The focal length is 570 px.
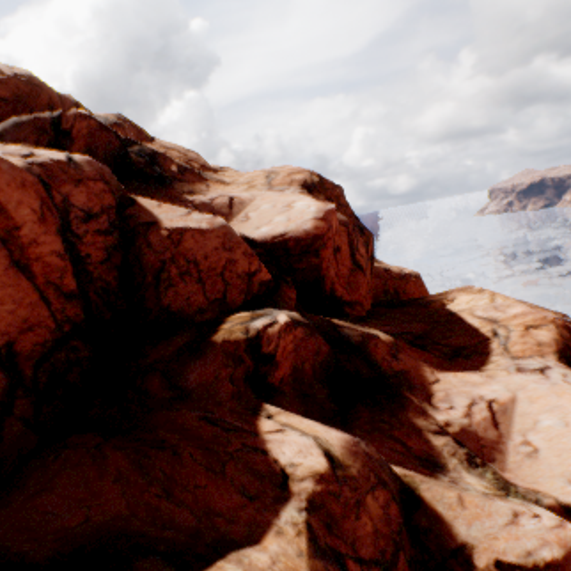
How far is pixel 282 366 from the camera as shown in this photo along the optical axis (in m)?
18.4

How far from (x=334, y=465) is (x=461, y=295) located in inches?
711

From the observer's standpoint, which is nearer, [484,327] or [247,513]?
[247,513]

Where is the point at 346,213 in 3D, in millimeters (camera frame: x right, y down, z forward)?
(3338, -3884, 33155)

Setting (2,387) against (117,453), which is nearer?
(117,453)

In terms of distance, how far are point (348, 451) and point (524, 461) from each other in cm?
738

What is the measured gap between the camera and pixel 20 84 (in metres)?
31.1

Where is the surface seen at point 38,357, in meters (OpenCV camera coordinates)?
(-8.04, 2.36, 17.67)

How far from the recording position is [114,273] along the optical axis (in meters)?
21.3

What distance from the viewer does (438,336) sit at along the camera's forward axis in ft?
84.4

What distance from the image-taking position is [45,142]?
2628 centimetres

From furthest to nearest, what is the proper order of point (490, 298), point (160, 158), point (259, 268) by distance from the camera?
point (160, 158)
point (490, 298)
point (259, 268)

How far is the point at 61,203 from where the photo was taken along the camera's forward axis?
66.4ft

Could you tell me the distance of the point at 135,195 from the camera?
2601cm

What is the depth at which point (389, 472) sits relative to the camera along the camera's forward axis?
1496 centimetres

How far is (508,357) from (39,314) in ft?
58.9

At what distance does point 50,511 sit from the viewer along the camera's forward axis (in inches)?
426

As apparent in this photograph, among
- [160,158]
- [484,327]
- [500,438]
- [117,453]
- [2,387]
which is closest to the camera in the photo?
[117,453]

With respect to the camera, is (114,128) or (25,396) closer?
(25,396)

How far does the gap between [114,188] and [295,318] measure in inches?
374

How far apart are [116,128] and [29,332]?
59.8ft

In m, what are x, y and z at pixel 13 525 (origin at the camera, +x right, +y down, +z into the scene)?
(-5.30, 4.67, 10.20)

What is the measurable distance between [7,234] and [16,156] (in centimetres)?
477
